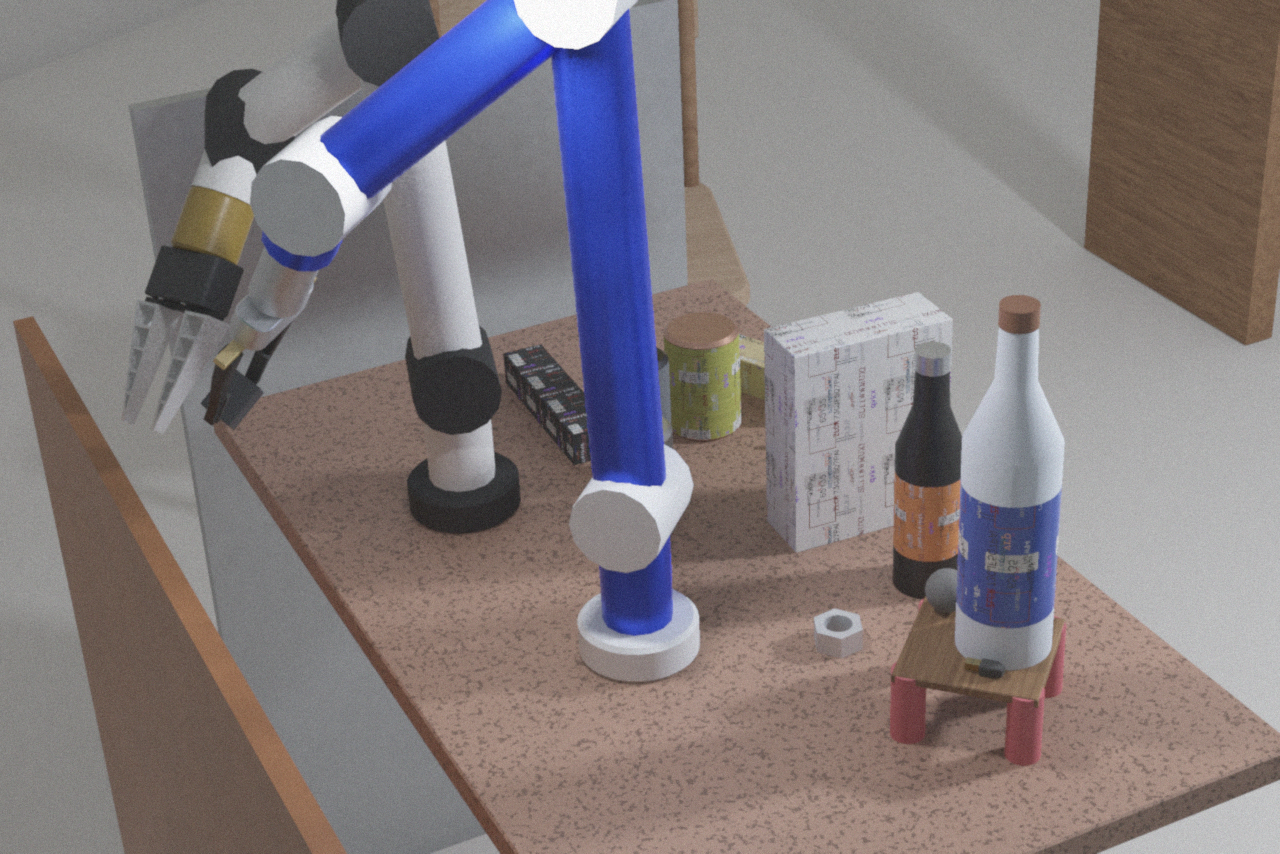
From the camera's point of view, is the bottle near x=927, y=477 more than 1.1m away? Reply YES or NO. YES.
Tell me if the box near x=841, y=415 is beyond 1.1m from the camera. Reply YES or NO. YES.
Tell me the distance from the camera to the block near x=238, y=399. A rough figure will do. Roughly 1.9m.
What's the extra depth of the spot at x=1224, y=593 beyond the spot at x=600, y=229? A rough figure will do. Roughly 1.6m.
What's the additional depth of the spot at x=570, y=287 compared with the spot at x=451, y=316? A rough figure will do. Roughly 0.6m.
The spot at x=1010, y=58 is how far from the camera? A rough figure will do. Roughly 5.1m.
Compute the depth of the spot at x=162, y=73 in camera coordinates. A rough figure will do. Roughly 5.3m.
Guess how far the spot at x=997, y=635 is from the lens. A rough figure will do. Roughly 1.7m.
